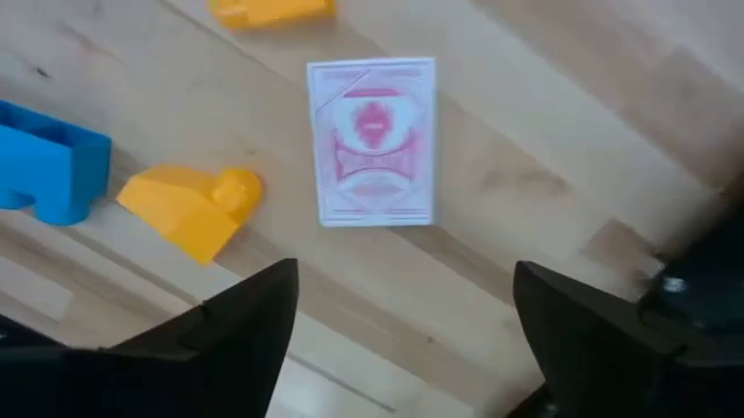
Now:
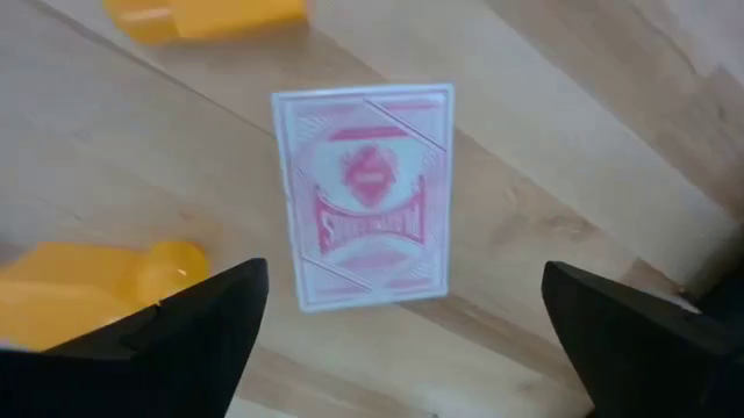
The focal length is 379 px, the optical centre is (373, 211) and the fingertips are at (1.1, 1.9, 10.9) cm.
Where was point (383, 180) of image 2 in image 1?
[382, 128]
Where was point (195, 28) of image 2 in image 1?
[259, 18]
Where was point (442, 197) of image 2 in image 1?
[426, 144]
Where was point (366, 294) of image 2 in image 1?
[369, 216]
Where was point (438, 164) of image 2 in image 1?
[423, 118]
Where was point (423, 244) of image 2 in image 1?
[413, 181]
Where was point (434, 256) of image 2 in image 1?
[421, 191]
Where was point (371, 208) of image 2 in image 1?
[373, 149]
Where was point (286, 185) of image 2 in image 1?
[314, 128]
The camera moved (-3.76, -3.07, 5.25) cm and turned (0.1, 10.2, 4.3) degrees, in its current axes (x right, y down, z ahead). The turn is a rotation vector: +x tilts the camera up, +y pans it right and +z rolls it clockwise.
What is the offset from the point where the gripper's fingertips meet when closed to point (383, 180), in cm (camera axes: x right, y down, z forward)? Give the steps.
Same point in image 1: (382, 128)
Lens distortion: small
Corrected for the turn = (382, 128) rotated by (-0.1, -10.2, -4.3) degrees = (308, 130)
Disparity in x = 308 - 383 = -75 px
Pixels from centre = 308 - 373 = -65 px
Depth = (focal length · move right - pixels from centre · move ahead) / disparity = (379 · (-3.76) - (-65) · 5.25) / (-75) = (-1425.04 - (-341.25)) / (-75) = -1083.79 / (-75) = 14.5 cm
Right of the camera = (x - centre x) · depth / focal length = (383 - 373) · 14.5 / 379 = 0.4 cm
Down from the camera = (y - centre y) · depth / focal length = (180 - 211) · 14.5 / 379 = -1.2 cm
Offset = (right, down, depth) - fingertips = (0.4, -1.2, 14.5) - (1.1, 1.9, 10.9) = (-0.7, -3.1, 3.6) cm
Is that point where the fingertips would close? no
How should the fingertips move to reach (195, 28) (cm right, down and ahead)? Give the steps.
Same point in image 1: (259, 18)
Lens distortion: small
Corrected for the turn = (259, 18) rotated by (-0.1, -10.2, -4.3) degrees = (165, 16)
Disparity in x = 165 - 195 = -30 px
Pixels from centre = 165 - 373 = -208 px
Depth = (focal length · move right - pixels from centre · move ahead) / disparity = (379 · (-3.76) - (-208) · 5.25) / (-30) = (-1425.04 - (-1092)) / (-30) = -333.04 / (-30) = 11.1 cm
Right of the camera = (x - centre x) · depth / focal length = (195 - 373) · 11.1 / 379 = -5.2 cm
Down from the camera = (y - centre y) · depth / focal length = (28 - 211) · 11.1 / 379 = -5.4 cm
Offset = (right, down, depth) - fingertips = (-5.2, -5.4, 11.1) - (1.1, 1.9, 10.9) = (-6.3, -7.3, 0.2) cm
Is that point where the fingertips would close? no
